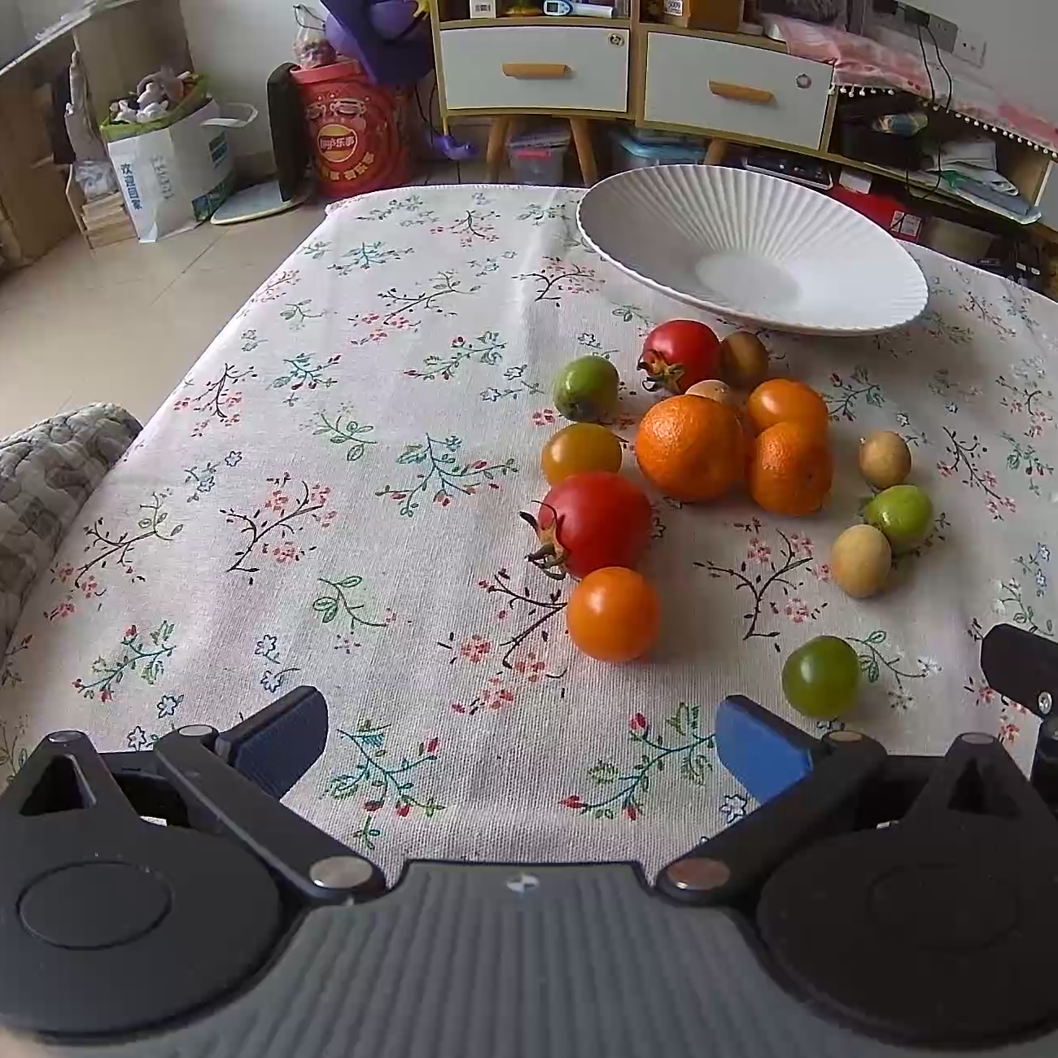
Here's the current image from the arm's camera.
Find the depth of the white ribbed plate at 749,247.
Roughly 0.341 m from the viewpoint.

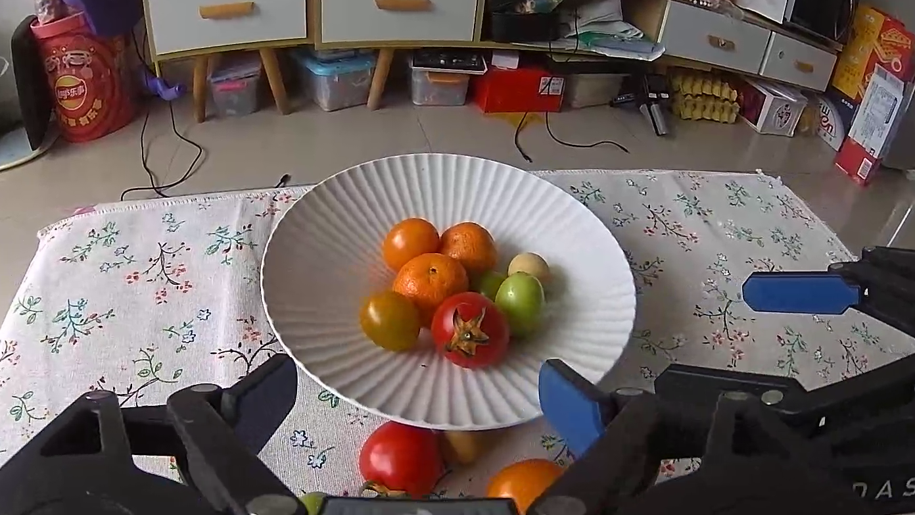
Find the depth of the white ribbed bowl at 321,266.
Roughly 0.282 m from the viewpoint.

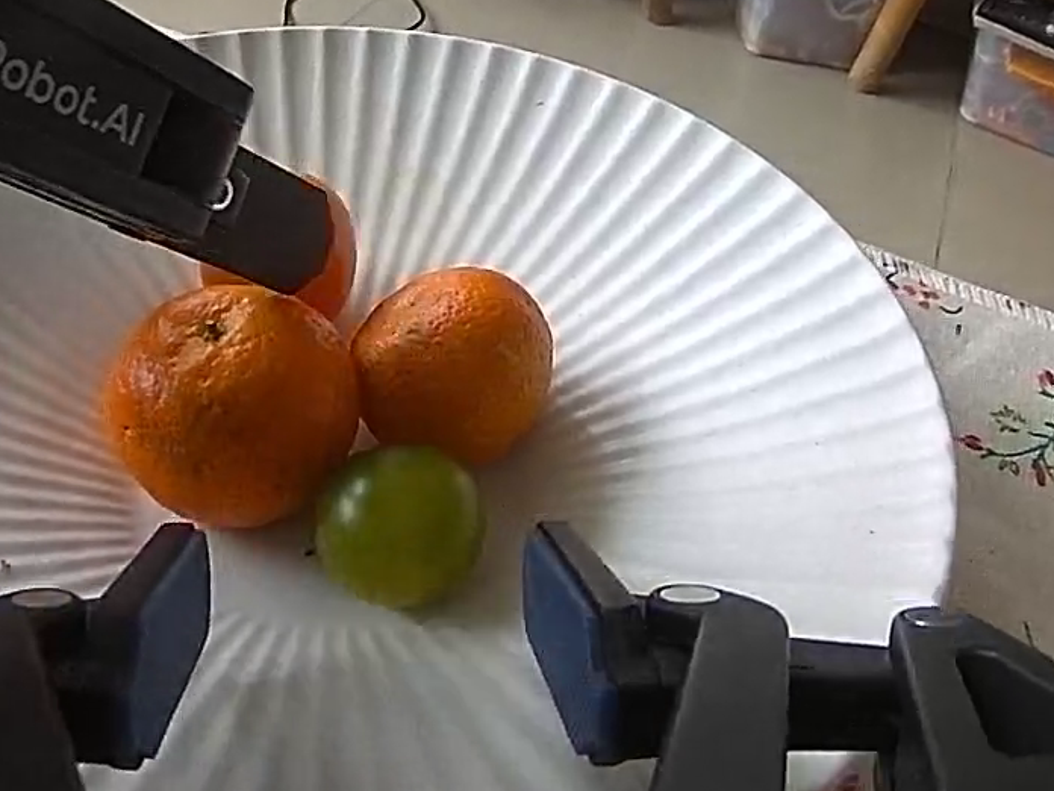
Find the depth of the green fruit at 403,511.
Roughly 0.173 m from the viewpoint.

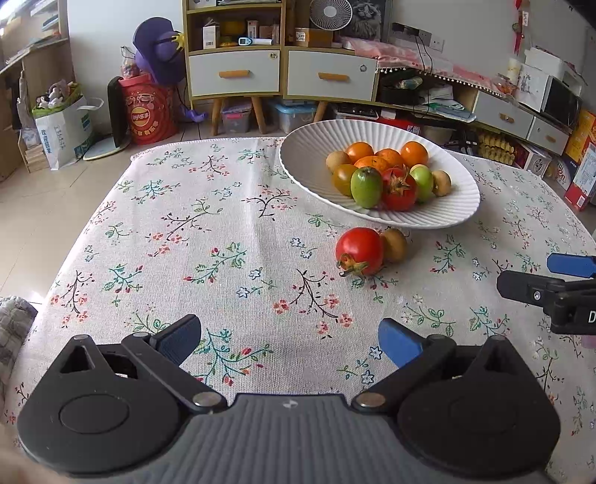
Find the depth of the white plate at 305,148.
Roughly 0.284 m from the viewpoint.

